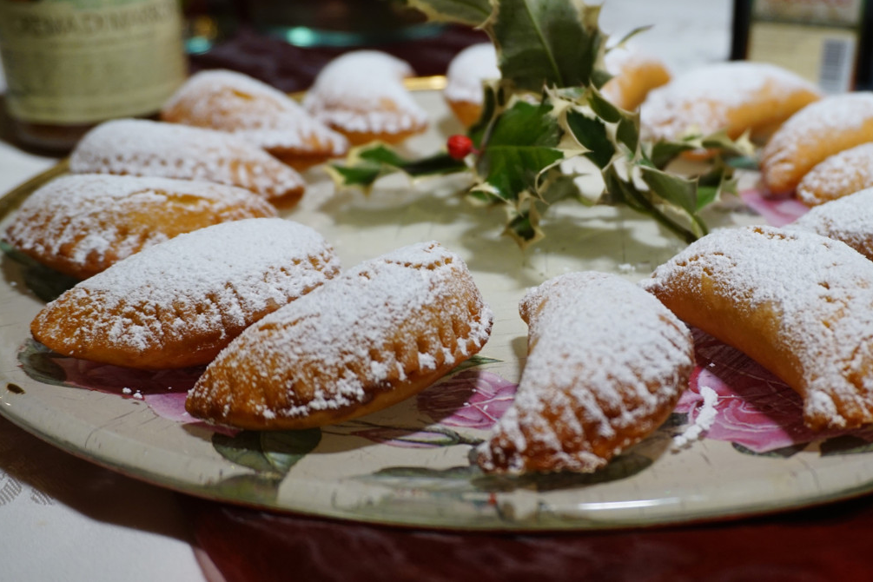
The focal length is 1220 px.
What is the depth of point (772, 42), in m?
0.602
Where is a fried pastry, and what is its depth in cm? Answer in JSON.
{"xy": [186, 294], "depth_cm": 33.6}
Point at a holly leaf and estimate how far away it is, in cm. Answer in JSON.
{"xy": [387, 164], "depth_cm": 45.7}
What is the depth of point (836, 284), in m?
0.318
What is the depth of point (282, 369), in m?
0.304
